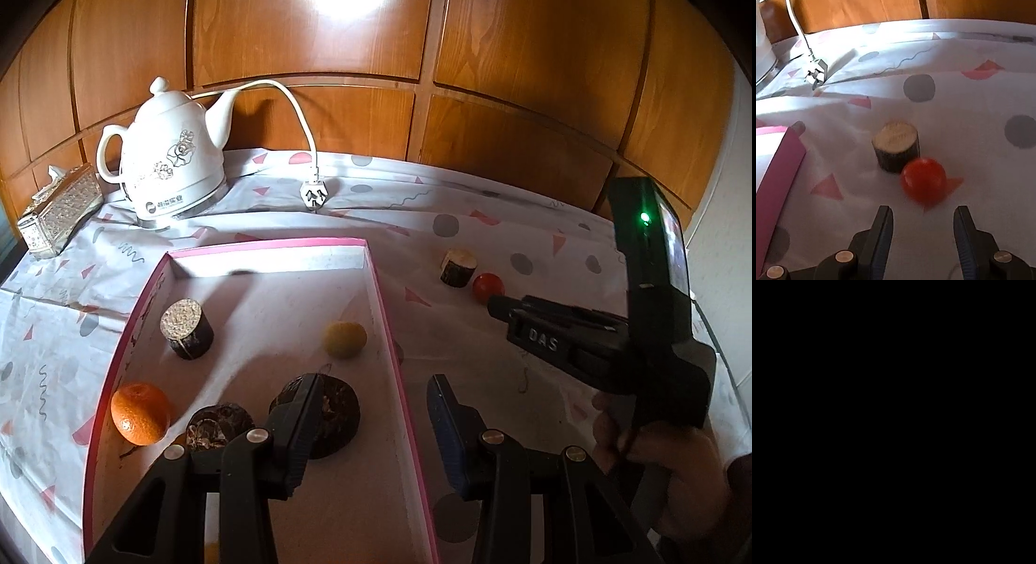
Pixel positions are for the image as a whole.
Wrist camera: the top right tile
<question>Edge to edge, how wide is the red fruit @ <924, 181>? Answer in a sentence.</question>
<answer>Side to side, the width of the red fruit @ <924, 181> is about 29 mm.</answer>
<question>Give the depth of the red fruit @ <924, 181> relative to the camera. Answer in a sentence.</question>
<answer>The red fruit @ <924, 181> has a depth from the camera of 143 mm.</answer>
